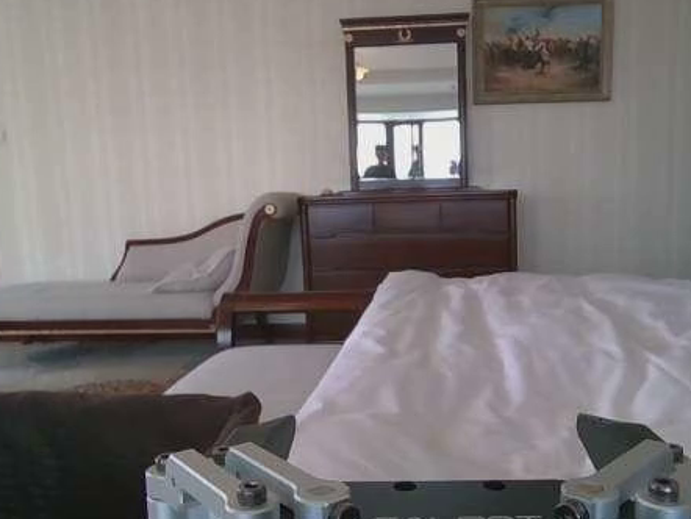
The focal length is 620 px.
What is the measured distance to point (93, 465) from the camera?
2.295 feet

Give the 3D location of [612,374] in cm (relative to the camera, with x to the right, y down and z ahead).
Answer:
(36.3, 15.7, 80.6)

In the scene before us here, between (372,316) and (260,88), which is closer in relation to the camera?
(372,316)

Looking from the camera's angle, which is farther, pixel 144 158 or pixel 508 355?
pixel 144 158

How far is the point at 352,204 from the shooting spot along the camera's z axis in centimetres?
333.1

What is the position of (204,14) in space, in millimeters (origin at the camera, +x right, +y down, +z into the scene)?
(-826, -1444, 3801)

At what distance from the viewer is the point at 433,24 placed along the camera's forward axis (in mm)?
3565

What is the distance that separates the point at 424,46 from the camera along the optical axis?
3.619 m

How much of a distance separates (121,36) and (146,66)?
22.4 cm

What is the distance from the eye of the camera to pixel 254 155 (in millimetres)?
3848

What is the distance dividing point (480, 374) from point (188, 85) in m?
3.438

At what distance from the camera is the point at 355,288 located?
11.036 ft

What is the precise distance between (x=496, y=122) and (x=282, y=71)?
1.310 metres

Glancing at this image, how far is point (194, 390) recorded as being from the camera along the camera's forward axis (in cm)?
145.2

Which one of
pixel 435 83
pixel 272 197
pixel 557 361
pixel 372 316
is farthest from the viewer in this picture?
pixel 435 83

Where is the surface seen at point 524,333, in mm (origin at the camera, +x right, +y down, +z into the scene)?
(307, 128, 1033)

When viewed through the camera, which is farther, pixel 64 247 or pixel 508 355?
pixel 64 247

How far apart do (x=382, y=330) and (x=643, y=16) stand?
327.5cm

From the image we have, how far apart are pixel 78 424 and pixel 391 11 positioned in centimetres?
342.8

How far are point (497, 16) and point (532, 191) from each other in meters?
1.033

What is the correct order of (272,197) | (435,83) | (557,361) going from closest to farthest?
(557,361) → (272,197) → (435,83)

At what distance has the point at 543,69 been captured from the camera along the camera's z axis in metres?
3.569

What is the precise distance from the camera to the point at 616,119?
3.540m
